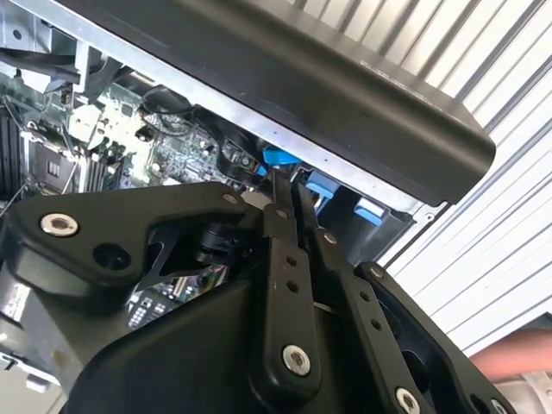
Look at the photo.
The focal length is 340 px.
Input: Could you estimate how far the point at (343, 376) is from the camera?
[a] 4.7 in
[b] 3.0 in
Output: [b]
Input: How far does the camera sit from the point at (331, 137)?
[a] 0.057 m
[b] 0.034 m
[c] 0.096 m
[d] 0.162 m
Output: [d]
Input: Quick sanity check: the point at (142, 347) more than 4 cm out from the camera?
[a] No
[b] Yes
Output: [b]
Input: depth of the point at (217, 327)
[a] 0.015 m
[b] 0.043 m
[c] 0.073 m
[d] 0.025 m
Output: [c]
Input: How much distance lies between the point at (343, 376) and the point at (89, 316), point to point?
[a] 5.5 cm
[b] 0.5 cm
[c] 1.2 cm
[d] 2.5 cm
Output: [a]
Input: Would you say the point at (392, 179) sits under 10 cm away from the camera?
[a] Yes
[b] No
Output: [b]
